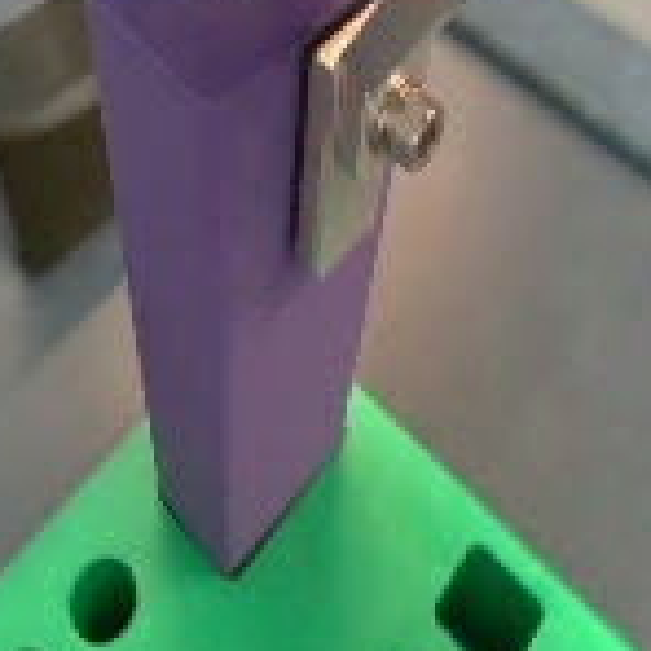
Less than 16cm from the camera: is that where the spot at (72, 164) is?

Nope

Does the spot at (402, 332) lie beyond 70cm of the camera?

Nope

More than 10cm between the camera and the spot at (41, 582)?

Yep

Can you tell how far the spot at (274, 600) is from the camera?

Roughly 22.2cm

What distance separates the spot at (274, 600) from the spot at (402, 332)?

Roughly 14.4cm

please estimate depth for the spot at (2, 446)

Roughly 29.3cm

